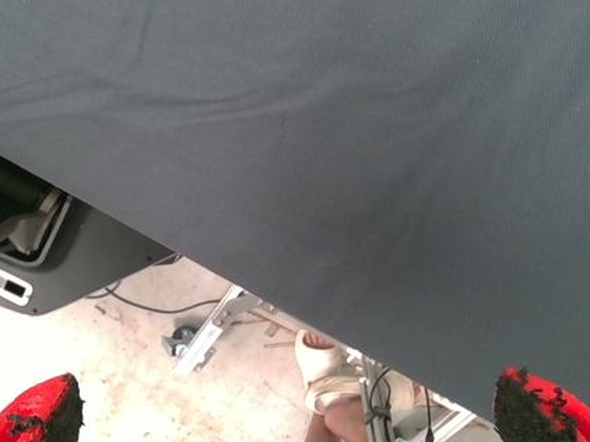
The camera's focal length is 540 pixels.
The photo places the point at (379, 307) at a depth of 31.9 centimetres.
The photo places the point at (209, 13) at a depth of 24.7 centimetres.
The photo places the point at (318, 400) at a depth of 127.2 centimetres.
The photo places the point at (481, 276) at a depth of 31.5 centimetres.
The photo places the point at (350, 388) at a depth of 123.5 centimetres.
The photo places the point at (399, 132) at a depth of 27.7 centimetres.
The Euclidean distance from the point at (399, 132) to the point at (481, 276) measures 10.1 centimetres.
